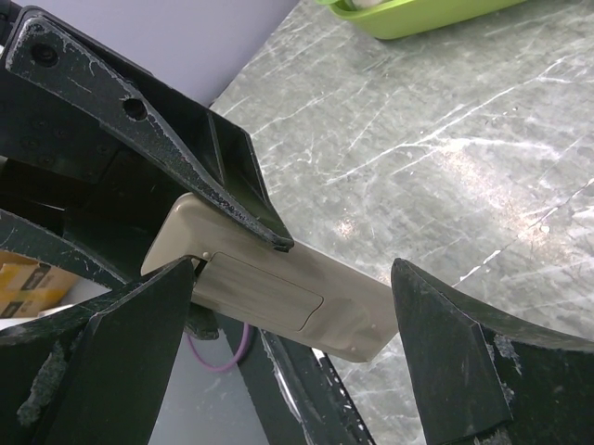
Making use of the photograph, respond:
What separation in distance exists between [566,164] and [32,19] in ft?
1.292

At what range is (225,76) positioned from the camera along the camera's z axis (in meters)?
0.681

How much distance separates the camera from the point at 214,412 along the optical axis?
1.580 ft

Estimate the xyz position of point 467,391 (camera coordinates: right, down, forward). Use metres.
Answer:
(0.035, 0.037, 0.078)

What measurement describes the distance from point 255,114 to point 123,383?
54.2 centimetres

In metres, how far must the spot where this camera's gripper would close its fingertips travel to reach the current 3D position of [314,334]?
0.052

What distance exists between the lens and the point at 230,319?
1.655ft

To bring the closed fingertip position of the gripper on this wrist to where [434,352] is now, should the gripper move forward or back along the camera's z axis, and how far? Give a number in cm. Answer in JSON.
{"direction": "back", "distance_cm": 5.1}

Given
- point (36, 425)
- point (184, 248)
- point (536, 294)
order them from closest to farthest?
point (36, 425) < point (184, 248) < point (536, 294)

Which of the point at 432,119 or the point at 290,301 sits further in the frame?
the point at 432,119

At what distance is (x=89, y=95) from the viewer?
0.136 m

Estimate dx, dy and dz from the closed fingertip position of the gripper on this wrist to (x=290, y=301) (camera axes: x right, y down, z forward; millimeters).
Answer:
(-1, 20, 22)

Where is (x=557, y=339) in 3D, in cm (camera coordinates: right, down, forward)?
(4.8, 2.2, 6.8)

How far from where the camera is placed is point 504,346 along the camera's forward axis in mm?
64

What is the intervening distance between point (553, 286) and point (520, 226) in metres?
0.059

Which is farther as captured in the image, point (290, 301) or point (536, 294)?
point (536, 294)

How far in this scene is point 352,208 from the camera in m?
0.448

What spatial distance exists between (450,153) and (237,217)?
318mm

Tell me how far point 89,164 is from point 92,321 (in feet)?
0.371

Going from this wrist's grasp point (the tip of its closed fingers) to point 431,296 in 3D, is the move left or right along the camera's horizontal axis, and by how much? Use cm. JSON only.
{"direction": "right", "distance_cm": 4.0}

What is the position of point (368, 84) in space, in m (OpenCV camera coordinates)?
(0.086, -0.179, 0.479)

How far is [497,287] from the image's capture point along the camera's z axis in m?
0.338

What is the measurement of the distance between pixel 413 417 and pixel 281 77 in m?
0.498

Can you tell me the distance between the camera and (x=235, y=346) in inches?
19.21

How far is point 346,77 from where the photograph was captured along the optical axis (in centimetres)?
50.3

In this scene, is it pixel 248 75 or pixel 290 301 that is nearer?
pixel 290 301

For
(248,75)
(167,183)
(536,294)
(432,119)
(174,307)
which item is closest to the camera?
(174,307)
